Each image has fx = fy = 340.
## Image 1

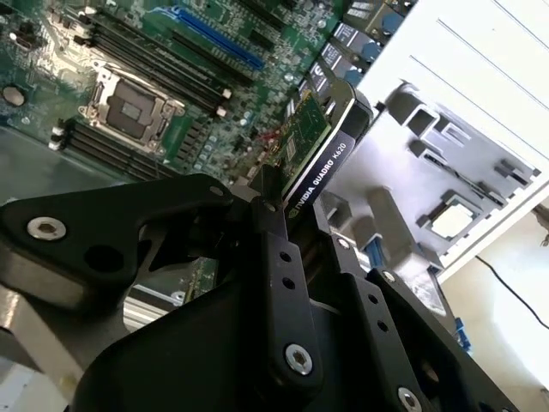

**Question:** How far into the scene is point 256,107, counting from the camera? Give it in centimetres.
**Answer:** The depth of point 256,107 is 37.0 cm.

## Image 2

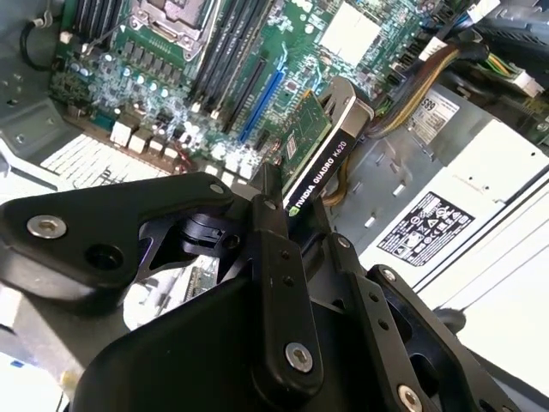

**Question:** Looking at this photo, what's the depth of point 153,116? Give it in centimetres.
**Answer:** In this image, the depth of point 153,116 is roughly 37.6 cm.

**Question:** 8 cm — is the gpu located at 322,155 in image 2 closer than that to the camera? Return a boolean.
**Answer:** False

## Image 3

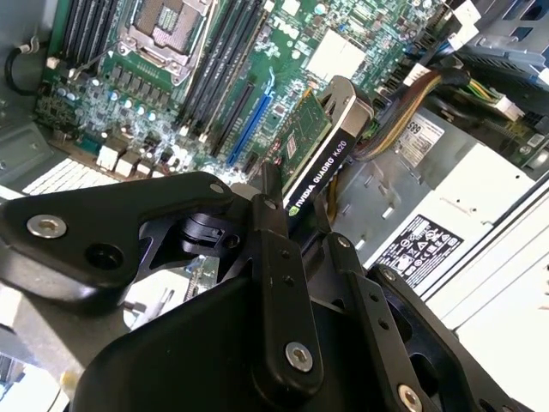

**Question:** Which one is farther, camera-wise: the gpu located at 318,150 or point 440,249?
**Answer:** As for the gpu located at 318,150 and point 440,249, the farther away is point 440,249.

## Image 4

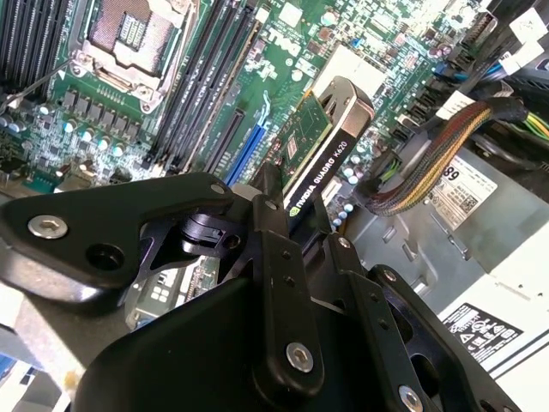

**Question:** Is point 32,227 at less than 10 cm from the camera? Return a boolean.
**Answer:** True

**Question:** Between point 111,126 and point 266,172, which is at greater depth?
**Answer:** Depth comparison of point 111,126 and point 266,172: the farther is point 111,126.

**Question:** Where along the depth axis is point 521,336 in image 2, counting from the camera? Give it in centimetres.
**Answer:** Along the camera's viewing axis, point 521,336 in image 2 is 60.5 cm out.

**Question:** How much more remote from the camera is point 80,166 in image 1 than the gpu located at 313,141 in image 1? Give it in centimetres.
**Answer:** Along the depth axis, point 80,166 in image 1 lies beyond the gpu located at 313,141 in image 1 by 27.4 cm.

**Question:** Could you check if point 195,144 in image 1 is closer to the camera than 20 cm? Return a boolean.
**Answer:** False

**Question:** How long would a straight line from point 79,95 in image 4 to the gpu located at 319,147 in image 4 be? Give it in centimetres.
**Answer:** From point 79,95 in image 4 to the gpu located at 319,147 in image 4 it is 22.9 cm.

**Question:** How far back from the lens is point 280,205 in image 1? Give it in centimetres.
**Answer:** From the look of it, point 280,205 in image 1 is 12.1 cm from the camera.

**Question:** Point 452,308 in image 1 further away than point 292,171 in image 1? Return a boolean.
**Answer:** True

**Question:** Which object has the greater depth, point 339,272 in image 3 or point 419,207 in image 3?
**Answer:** Of point 339,272 in image 3 and point 419,207 in image 3, the more distant from the viewpoint is point 419,207 in image 3.

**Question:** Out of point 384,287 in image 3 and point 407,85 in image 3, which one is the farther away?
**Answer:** Of point 384,287 in image 3 and point 407,85 in image 3, the more remote from the camera is point 407,85 in image 3.

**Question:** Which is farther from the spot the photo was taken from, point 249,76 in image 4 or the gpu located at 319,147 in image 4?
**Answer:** As for point 249,76 in image 4 and the gpu located at 319,147 in image 4, the farther away is point 249,76 in image 4.

